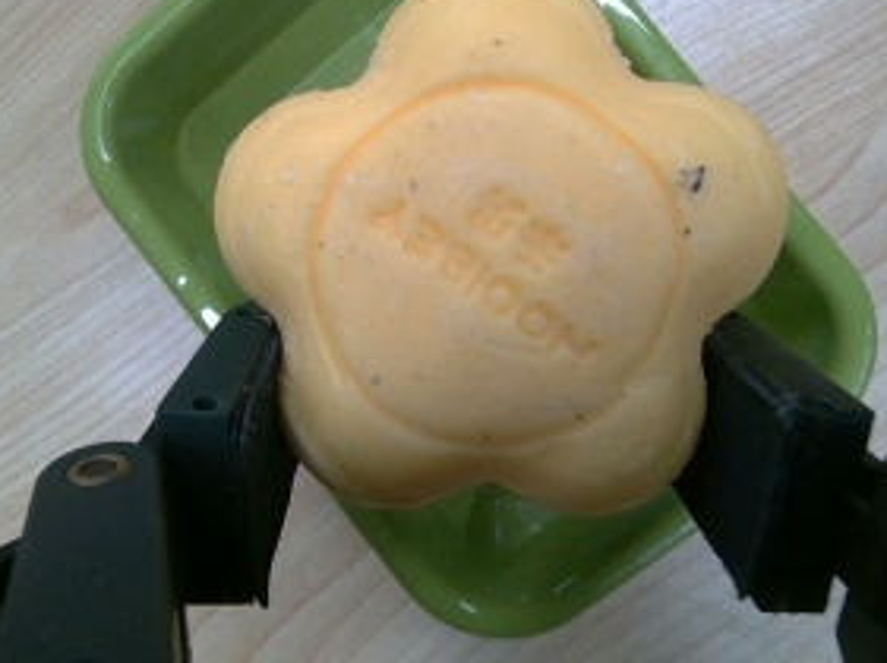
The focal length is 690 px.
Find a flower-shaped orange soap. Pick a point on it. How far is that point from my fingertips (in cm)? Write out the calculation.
Where the fingertips would meet: pixel (468, 347), depth ≈ 11.2 cm
Flower-shaped orange soap: pixel (503, 213), depth ≈ 6.9 cm
Ahead = object depth - fingertip depth = 6.9 - 11.2 = -4.3 cm
Right of the fingertips ≈ 0.0 cm
Down from the fingertips ≈ -1.4 cm
Total distance = √(ahead² + right² + down²) = √((-4.3)² + 0.0² + (-1.4)²) = 4.5 cm
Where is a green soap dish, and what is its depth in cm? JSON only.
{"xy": [260, 33], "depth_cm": 12.9}
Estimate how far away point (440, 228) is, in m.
0.070
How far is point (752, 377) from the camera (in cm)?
7.7
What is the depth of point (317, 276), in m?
0.073
